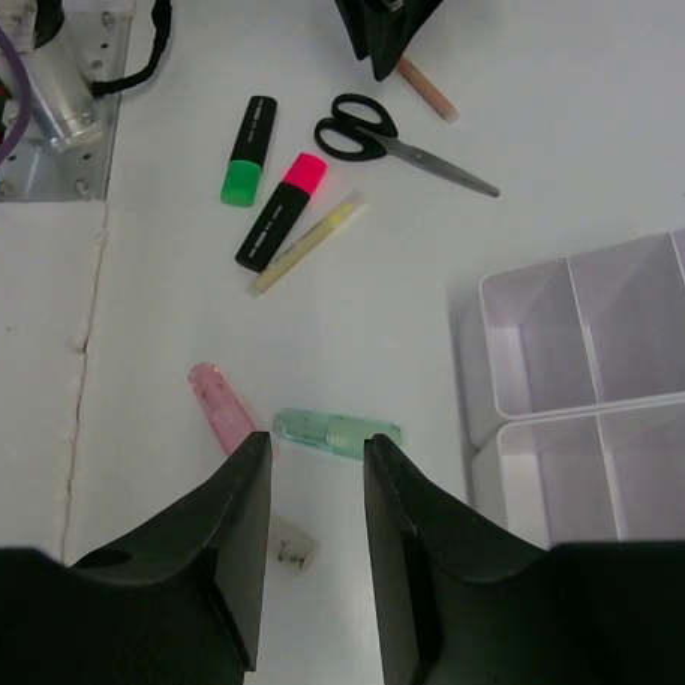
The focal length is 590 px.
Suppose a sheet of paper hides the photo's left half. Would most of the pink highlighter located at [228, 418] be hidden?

yes

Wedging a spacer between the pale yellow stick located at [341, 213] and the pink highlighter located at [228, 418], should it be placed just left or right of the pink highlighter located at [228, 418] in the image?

right

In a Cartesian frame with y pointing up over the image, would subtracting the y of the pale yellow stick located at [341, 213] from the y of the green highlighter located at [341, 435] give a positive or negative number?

negative

